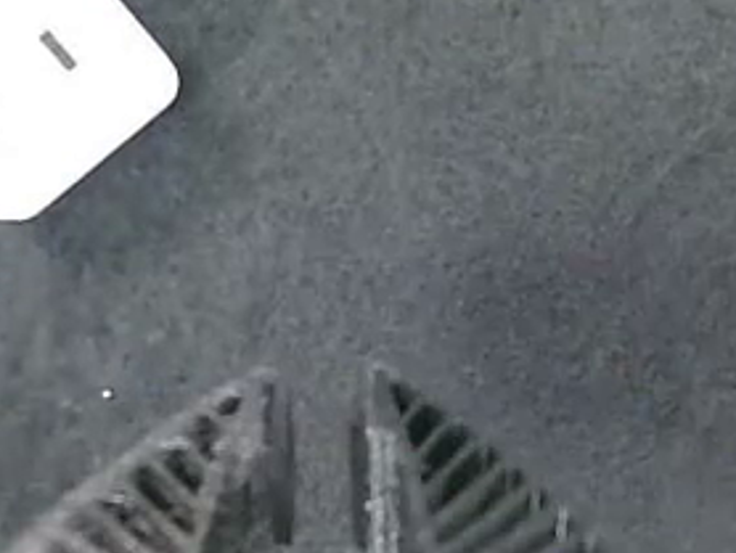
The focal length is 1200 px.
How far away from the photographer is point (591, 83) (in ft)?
0.517

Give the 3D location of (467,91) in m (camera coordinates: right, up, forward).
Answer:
(0.013, 0.024, 0.157)

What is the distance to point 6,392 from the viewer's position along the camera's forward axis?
15.9cm

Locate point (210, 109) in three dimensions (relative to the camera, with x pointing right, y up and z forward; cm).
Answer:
(-2.1, 2.2, 15.7)

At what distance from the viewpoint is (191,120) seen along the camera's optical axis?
0.157 meters

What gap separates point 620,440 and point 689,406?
0.010m

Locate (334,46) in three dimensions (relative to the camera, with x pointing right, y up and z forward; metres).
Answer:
(-0.004, 0.030, 0.157)

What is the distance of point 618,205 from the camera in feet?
0.522

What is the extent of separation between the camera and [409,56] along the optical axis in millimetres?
157

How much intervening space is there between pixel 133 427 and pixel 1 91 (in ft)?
0.156

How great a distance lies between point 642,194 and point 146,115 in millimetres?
65

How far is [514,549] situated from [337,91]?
7.2 centimetres

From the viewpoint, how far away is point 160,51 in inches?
5.84

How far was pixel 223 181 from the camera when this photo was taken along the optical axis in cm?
15.8

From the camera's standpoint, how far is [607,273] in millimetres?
160

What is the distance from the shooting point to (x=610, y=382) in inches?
6.34

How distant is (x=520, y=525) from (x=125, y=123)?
7.0cm

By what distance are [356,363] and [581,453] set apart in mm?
33
